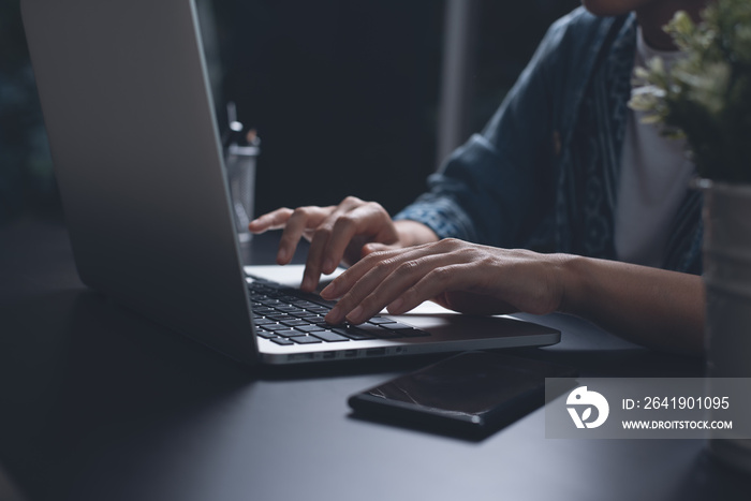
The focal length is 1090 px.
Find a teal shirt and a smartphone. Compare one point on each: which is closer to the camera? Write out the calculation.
Teal shirt: pixel (554, 156), depth ≈ 118.9 cm
Smartphone: pixel (462, 393), depth ≈ 57.6 cm
Comparison: 57.6 < 118.9
Answer: smartphone
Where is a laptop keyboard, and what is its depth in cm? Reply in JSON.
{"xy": [308, 319], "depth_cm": 70.2}
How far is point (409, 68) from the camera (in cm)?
168.6
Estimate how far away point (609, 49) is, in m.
1.125
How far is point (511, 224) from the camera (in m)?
1.208
